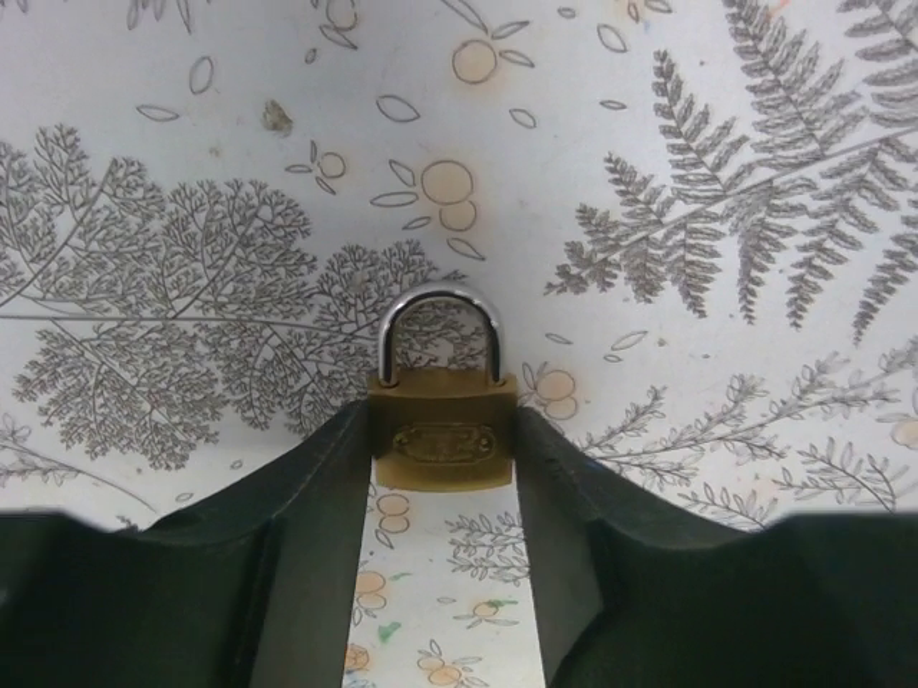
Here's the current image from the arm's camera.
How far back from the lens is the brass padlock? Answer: Somewhere near 13.6cm.
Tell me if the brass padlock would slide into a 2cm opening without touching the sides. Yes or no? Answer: No.
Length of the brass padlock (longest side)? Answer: 5.3cm or so.
